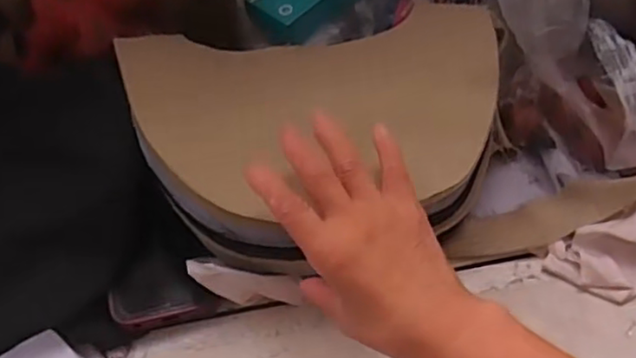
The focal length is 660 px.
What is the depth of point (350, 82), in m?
0.47
